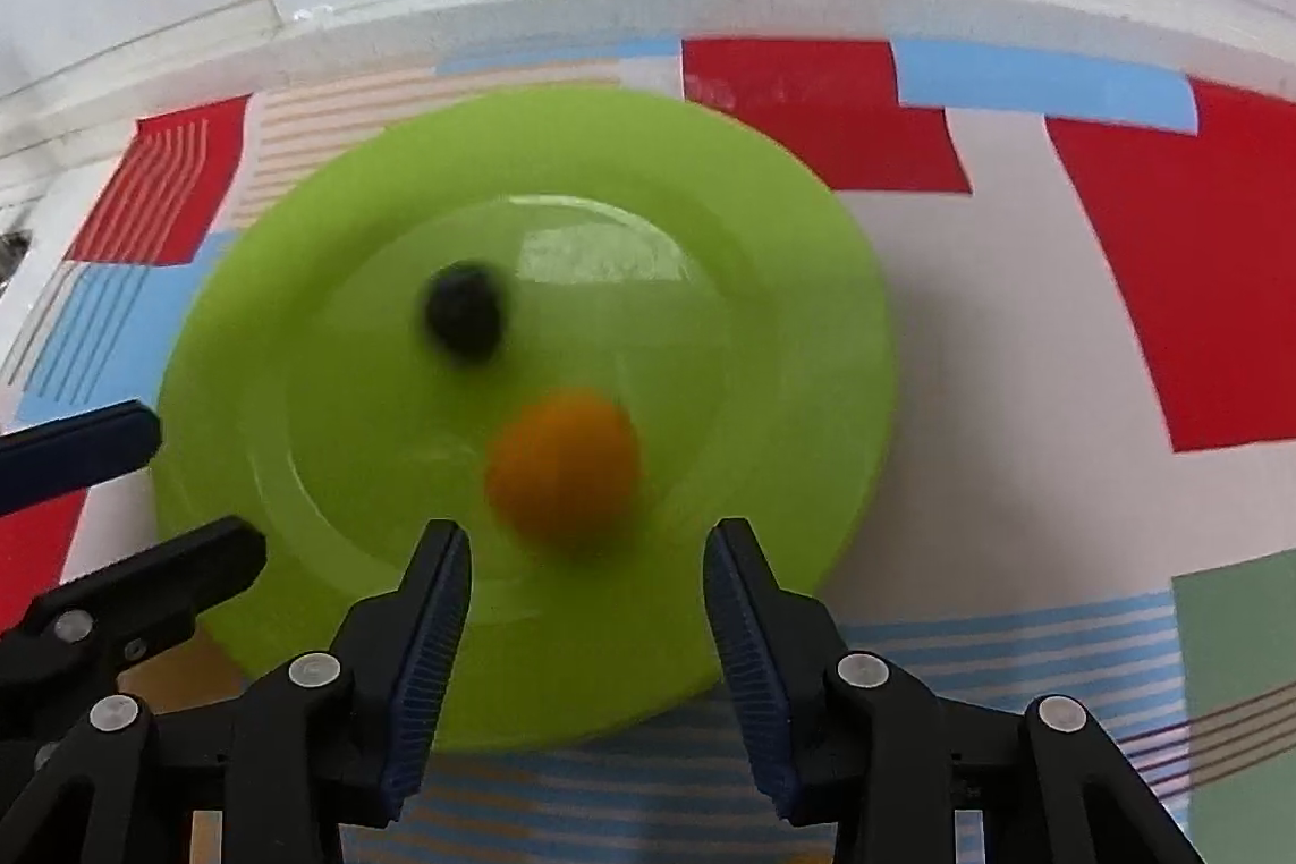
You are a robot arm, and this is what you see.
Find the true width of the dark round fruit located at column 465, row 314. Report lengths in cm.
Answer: 2.3 centimetres
